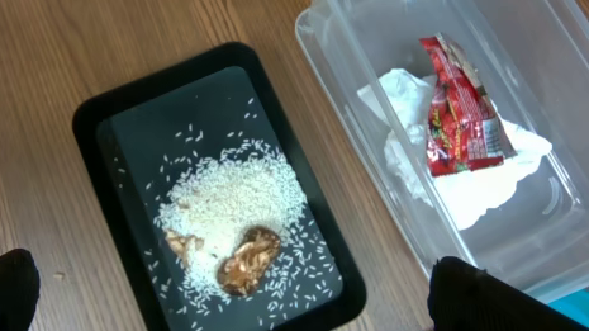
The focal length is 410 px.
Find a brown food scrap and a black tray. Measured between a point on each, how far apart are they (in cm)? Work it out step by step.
Brown food scrap: pixel (241, 272), depth ~ 38.0 cm
Black tray: pixel (202, 94), depth ~ 42.3 cm
Gap across the image ~ 17.2 cm
Depth gap = 42.3 - 38.0 = 4.3 cm
Total distance = sqrt(gap across the image**2 + depth gap**2) = sqrt(17.2**2 + 4.3**2) = 17.7 cm
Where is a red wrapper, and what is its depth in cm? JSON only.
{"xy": [469, 143], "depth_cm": 35.9}
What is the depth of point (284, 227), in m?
0.397
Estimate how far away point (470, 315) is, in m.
0.080
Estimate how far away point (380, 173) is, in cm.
40.9
